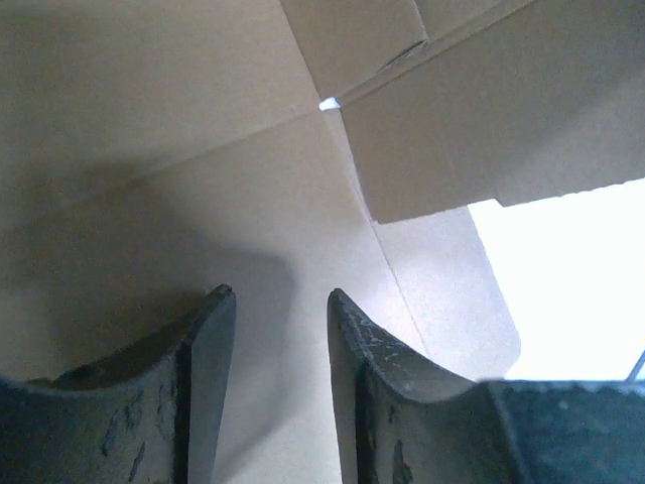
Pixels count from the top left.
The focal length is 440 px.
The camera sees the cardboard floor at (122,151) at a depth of 13.1 centimetres.
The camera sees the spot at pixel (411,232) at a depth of 21.9 centimetres.
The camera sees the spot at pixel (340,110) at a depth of 19.9 centimetres.
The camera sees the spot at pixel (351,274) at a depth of 18.8 centimetres.
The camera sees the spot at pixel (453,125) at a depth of 16.5 centimetres.
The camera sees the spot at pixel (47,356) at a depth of 11.1 centimetres.
